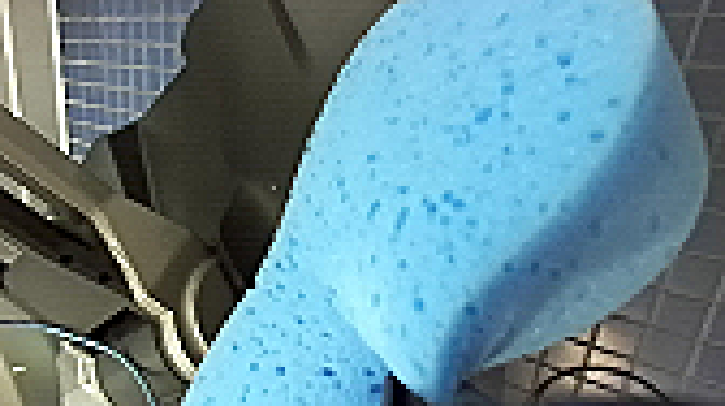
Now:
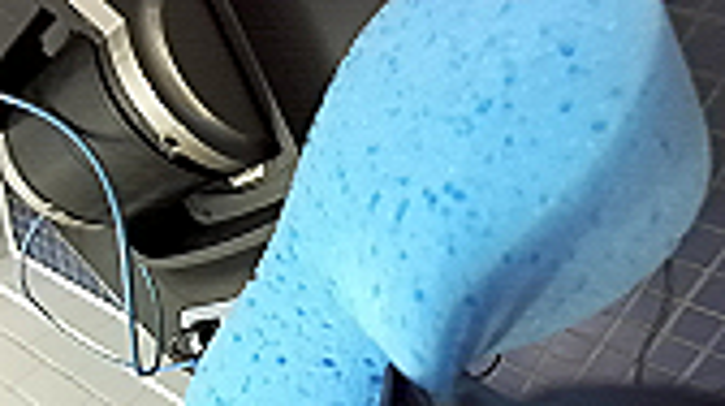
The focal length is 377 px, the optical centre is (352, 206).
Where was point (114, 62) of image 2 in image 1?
[167, 333]
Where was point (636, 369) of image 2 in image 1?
out of view
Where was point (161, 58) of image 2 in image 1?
[196, 328]
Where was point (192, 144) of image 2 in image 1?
hidden
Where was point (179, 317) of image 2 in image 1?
out of view
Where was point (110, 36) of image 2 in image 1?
[166, 318]
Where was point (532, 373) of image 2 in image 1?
out of view
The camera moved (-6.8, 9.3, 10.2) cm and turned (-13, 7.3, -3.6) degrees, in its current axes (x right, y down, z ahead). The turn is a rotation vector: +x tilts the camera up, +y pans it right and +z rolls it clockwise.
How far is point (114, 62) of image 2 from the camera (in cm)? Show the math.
Match in image 1: (167, 333)
Lens distortion: small
Corrected for the turn = (167, 333) rotated by (13, -7.3, 3.6) degrees = (108, 235)
Disparity in y = 235 − 62 = 173 px
Pixels from centre = 235 − 206 = 29 px
Depth = (focal length × move down − pixels from centre × move ahead) / disparity = (377 × 9.3 − 29 × 10.2) / 173 = (3506.1 − 295.8) / 173 = 3210.3 / 173 = 18.6 cm
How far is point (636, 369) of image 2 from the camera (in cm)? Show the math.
Match in image 1: out of view, so can't triangulate
Depth ≈ 53.2 cm
